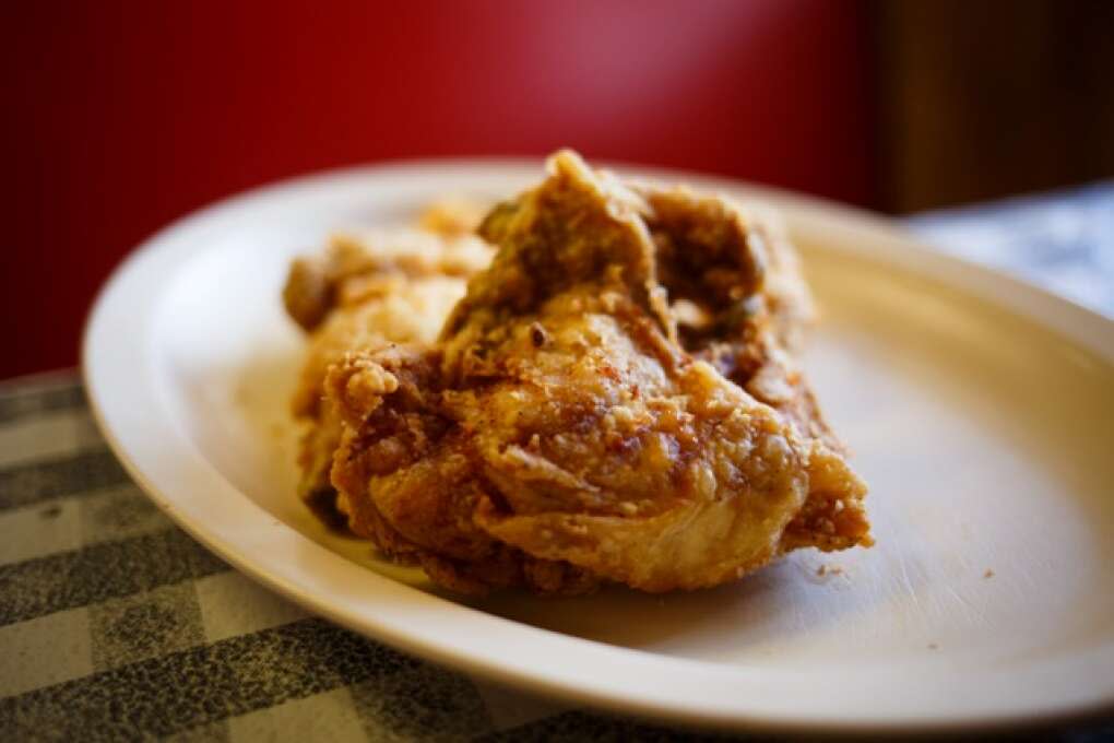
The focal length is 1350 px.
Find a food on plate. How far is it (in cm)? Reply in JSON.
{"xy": [585, 401], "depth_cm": 29.4}
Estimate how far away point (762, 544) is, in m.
0.296
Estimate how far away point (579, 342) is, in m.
0.311
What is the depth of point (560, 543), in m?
0.285
